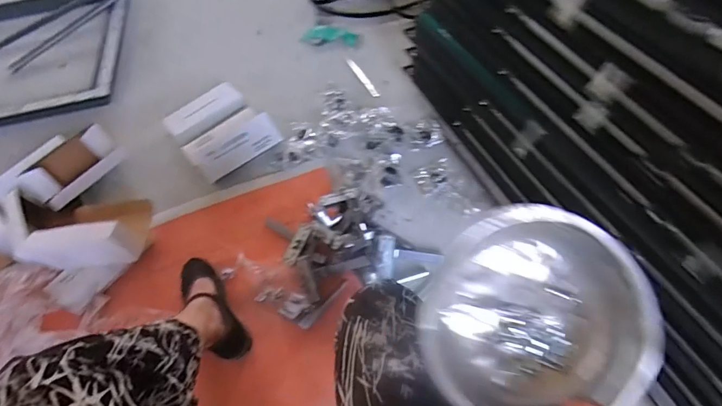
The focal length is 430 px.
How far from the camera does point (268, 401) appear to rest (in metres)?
0.81

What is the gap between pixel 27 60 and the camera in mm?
1451

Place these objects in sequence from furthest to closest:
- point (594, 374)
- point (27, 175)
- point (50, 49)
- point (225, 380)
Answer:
point (50, 49), point (27, 175), point (225, 380), point (594, 374)

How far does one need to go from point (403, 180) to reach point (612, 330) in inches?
29.34

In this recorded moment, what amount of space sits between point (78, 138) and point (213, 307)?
699 mm

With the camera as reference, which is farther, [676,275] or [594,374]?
[676,275]

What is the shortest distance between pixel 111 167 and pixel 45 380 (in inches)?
34.35

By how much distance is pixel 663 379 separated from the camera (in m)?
0.72

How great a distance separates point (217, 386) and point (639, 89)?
2.883 feet

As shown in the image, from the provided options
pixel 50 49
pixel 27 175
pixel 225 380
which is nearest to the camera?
pixel 225 380

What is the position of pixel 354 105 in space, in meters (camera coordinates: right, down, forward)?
(-0.020, -0.288, 1.255)

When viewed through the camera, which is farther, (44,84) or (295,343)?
(44,84)

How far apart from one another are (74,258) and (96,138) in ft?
1.26

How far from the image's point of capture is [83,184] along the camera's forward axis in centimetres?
109.0

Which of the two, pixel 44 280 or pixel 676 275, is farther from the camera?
pixel 44 280

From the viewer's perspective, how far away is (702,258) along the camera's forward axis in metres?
0.61

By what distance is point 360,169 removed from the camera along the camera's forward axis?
111.0 centimetres

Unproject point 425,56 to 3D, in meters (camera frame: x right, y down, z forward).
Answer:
(0.169, -0.382, 1.110)

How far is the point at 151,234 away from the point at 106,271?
12.1 centimetres

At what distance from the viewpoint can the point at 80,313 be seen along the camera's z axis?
34.83 inches

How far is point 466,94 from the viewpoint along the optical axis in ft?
3.32

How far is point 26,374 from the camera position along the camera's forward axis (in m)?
0.39

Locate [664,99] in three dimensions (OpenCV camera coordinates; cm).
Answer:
(41.7, -14.3, 58.4)
